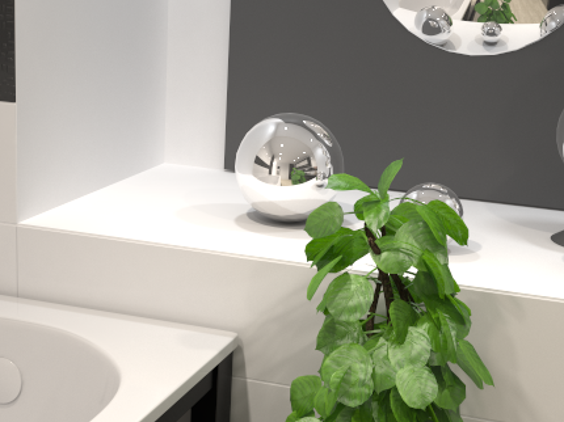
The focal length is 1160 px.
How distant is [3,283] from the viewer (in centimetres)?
272

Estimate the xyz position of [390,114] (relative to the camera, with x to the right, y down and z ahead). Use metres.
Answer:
(0.30, -0.26, 3.19)

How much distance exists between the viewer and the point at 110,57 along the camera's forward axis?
9.97 ft

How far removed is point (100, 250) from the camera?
8.58ft

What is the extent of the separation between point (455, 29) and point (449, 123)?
25 cm

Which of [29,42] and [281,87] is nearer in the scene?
[29,42]

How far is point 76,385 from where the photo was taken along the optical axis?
246 cm

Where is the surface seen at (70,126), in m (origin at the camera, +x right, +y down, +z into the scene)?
(-0.52, -0.21, 2.87)

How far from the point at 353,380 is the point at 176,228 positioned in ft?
2.54

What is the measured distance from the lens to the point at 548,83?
120 inches

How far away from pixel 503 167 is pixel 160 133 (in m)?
0.99

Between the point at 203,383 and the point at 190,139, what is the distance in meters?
1.16

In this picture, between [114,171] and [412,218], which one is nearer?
[412,218]

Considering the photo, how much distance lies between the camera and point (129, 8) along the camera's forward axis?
3108 millimetres

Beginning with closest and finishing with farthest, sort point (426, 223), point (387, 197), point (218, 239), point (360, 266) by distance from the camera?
point (426, 223) < point (387, 197) < point (360, 266) < point (218, 239)

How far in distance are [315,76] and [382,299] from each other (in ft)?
3.22

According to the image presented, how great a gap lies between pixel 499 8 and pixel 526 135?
34 centimetres

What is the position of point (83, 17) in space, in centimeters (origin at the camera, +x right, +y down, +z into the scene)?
(-49, -47, 287)

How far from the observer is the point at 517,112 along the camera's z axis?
308cm

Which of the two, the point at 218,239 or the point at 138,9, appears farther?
the point at 138,9

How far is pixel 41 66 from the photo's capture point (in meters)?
2.70

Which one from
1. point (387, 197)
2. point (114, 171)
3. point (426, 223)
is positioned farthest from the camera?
point (114, 171)

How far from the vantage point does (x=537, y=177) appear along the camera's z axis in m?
3.10
